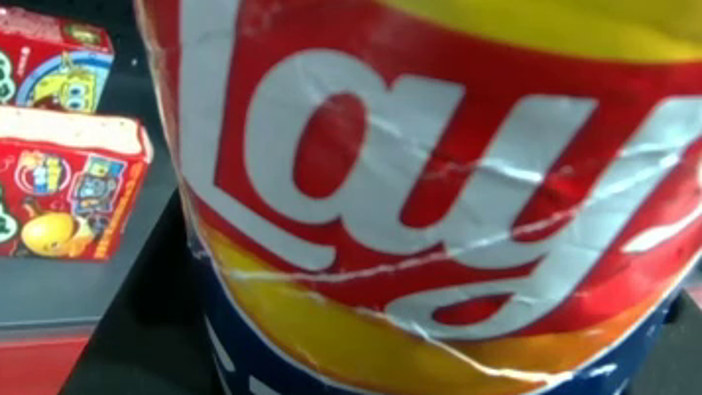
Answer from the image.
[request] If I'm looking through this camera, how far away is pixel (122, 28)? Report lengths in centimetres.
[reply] Its depth is about 64.2 cm.
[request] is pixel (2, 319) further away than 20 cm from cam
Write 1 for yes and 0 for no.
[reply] 1
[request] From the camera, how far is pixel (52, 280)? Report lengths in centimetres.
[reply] Roughly 41.1 cm.
